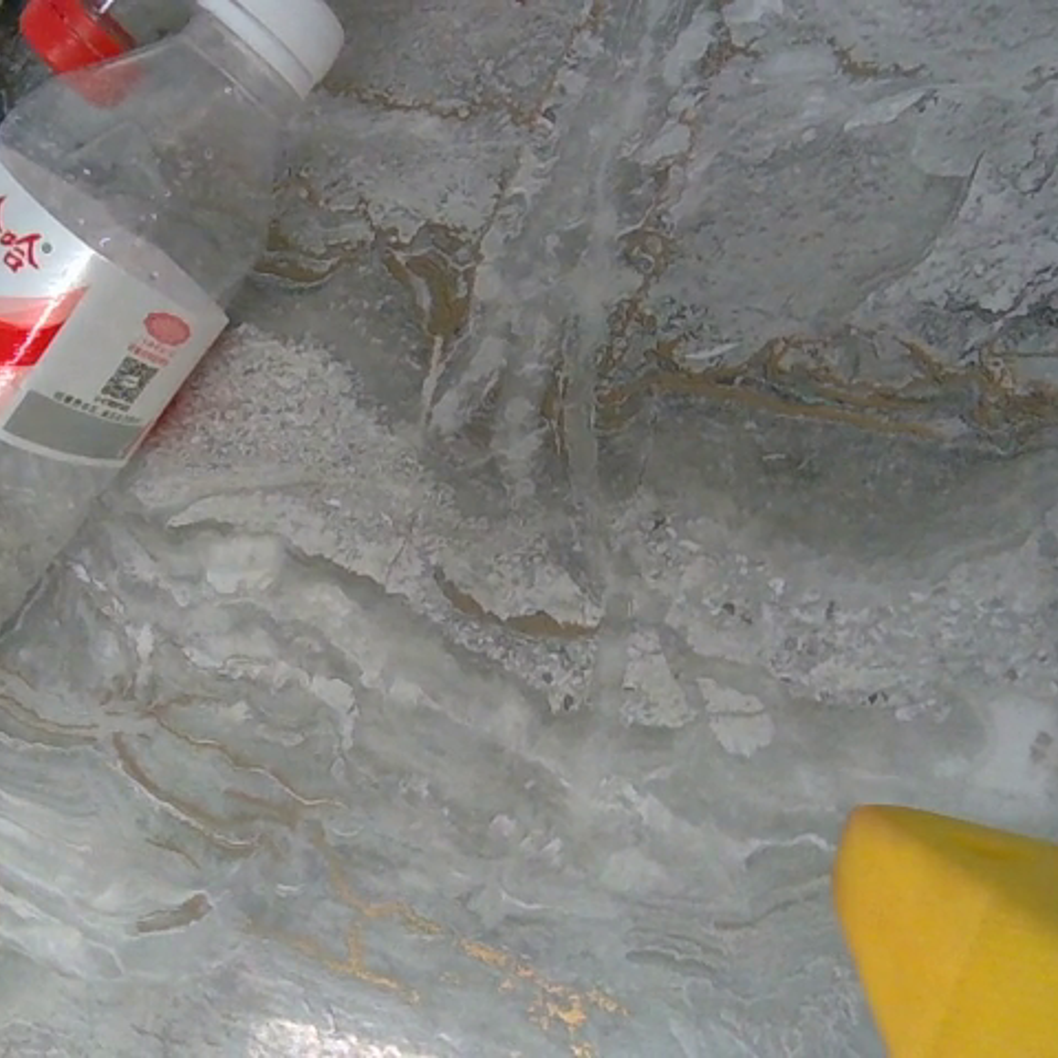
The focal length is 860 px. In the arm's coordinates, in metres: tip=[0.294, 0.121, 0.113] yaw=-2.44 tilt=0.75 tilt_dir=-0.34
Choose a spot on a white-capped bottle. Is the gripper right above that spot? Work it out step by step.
White-capped bottle: pixel (29, 331)
Going straight down, the gripper lands at: (612, 776)
Offset right in the picture ≈ -0.107 m
Offset up in the picture ≈ 0.097 m
Picture right, in the arm's axes = (cos(yaw), sin(yaw)) = (cos(-2.44), sin(-2.44)) = (-0.764, -0.645)
Picture up, in the arm's axes = (-sin(yaw), cos(yaw)) = (0.645, -0.764)
Move = offset right × picture right + offset up × picture up = -0.107 × (-0.764, -0.645) + 0.097 × (0.645, -0.764) = (0.144, -0.005) m
Target = tip + move = (0.294, 0.121) + (0.144, -0.005) = (0.438, 0.116) m
Length of the move = √(0.144² + (-0.005)²) = 0.144 m
Lined up (within 0.02 m)? 0.144 ≥ 0.02, so no
